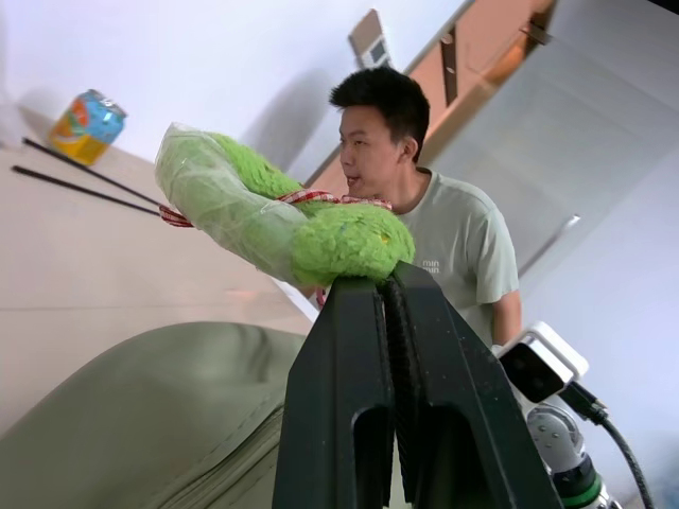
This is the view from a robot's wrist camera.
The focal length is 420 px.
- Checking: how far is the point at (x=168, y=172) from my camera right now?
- 11.5 cm
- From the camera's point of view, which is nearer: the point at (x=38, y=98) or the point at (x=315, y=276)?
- The point at (x=315, y=276)
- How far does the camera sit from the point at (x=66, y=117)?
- 46.4 cm
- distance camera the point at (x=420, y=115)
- 87.3 cm
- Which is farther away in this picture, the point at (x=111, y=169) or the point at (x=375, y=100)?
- The point at (x=375, y=100)
